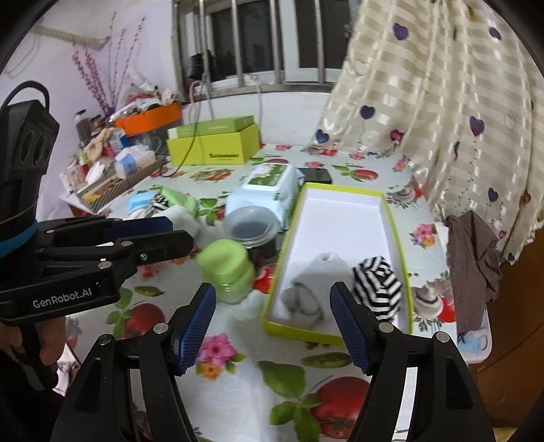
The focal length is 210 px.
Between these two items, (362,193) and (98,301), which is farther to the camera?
(362,193)

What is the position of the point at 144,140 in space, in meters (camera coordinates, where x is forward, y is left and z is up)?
(0.663, 0.504, 0.361)

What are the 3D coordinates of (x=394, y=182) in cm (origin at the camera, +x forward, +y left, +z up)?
(42.8, -29.4, 11.8)

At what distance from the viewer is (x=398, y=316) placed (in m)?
0.190

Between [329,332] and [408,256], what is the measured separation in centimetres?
17.9

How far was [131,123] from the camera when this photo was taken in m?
0.591

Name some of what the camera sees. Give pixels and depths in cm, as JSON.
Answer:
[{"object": "lime box", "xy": [344, 226], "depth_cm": 33.1}]

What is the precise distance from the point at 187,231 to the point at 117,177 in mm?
576

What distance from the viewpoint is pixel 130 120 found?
1.913 ft

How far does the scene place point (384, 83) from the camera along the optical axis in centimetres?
37.7

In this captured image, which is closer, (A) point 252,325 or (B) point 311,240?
(A) point 252,325

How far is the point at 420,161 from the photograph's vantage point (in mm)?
509

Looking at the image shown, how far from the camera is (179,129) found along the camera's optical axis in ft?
1.783

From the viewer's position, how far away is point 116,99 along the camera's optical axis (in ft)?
2.063

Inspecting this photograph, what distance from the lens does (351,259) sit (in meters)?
0.275

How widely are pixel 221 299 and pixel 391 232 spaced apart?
25.8 cm

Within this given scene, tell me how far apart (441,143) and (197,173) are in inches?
28.63

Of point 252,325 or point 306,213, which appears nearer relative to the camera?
point 252,325
